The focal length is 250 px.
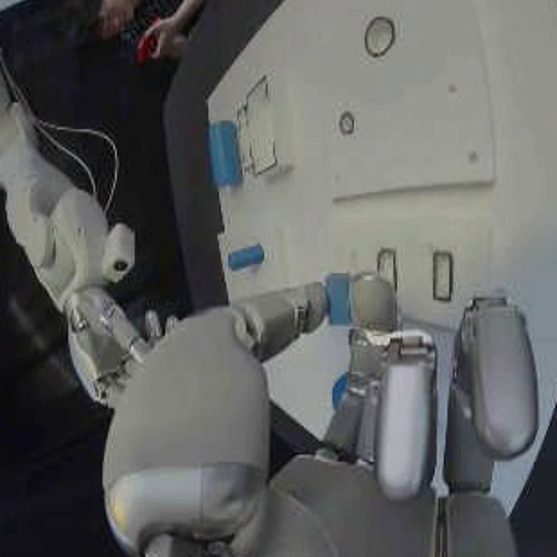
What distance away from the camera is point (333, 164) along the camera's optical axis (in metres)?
0.172

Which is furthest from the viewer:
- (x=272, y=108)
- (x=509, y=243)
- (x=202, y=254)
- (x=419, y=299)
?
(x=202, y=254)

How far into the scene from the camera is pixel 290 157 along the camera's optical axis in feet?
0.685

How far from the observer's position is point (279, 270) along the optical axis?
0.836 ft

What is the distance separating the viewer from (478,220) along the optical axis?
0.101m

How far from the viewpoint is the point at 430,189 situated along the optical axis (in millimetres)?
122

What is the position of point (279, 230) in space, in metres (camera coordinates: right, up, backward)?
(0.000, 0.039, -0.247)

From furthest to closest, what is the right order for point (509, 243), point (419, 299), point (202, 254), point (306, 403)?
point (202, 254)
point (306, 403)
point (419, 299)
point (509, 243)

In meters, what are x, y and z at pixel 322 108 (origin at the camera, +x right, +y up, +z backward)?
(0.031, 0.105, -0.171)

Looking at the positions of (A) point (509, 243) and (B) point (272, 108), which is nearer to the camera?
(A) point (509, 243)

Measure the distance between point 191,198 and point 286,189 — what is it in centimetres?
31.7

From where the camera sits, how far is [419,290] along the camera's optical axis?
0.135 m

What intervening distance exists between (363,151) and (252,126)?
124mm

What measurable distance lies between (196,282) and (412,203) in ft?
1.673

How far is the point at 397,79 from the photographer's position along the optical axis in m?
0.119

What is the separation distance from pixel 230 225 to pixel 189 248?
0.852 ft

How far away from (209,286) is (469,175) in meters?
0.458

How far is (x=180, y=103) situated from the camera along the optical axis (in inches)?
17.63

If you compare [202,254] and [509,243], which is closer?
[509,243]

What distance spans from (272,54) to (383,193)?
0.523 feet

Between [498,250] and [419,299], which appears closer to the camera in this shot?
[498,250]

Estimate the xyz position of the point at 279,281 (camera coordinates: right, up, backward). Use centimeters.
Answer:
(0.1, -0.2, -25.7)

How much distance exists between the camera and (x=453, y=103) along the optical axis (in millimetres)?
97
